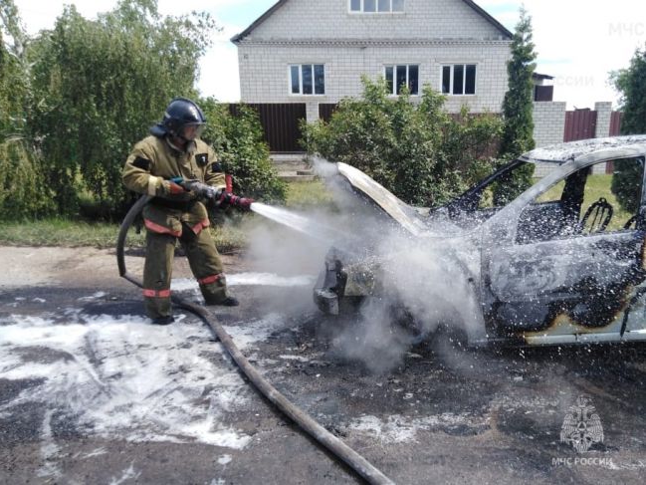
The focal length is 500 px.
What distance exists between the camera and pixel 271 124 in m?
17.6

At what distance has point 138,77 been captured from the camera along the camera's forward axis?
7.63 metres

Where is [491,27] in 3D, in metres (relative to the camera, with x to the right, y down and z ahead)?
(6.45, -8.25, 19.13)

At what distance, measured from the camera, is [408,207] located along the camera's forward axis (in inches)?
176

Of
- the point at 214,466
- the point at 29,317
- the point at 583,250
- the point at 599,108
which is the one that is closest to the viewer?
the point at 214,466

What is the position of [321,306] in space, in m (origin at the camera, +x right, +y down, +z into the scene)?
(-0.02, 0.48, 3.79)

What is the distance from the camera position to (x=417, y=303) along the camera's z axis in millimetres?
3632

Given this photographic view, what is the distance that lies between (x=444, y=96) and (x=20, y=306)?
22.1 feet

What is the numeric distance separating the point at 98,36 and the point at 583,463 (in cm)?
801

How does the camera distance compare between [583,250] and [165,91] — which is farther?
[165,91]

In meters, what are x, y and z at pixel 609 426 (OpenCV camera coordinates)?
(1.70, 1.09, 2.96)

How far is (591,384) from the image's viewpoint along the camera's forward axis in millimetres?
3445

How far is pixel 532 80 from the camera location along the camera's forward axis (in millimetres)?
14326

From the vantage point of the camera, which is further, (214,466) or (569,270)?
(569,270)

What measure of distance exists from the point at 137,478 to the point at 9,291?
4058 mm

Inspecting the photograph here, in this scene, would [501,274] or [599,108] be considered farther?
[599,108]

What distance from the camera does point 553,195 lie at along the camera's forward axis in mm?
5206

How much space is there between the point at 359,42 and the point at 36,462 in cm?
1891

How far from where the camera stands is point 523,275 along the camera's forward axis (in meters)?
3.43

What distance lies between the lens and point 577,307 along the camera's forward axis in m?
3.48

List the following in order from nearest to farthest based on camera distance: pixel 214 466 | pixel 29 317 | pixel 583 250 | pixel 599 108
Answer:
pixel 214 466 → pixel 583 250 → pixel 29 317 → pixel 599 108

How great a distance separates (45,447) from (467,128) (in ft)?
23.4

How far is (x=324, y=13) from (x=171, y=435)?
1918 cm
